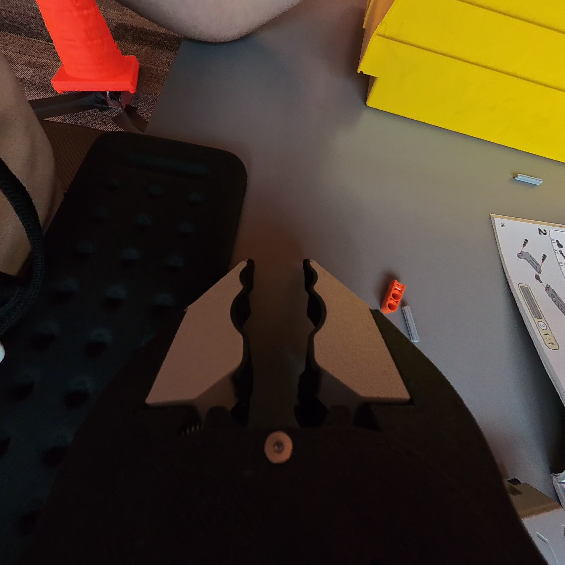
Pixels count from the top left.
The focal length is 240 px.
the surface at column 304, row 87 vs the surface at column 33, row 51 nearer: The surface at column 304, row 87
distance camera to the surface at column 312, row 503: 0.04 meters
the surface at column 197, row 86 depth value: 0.20 meters
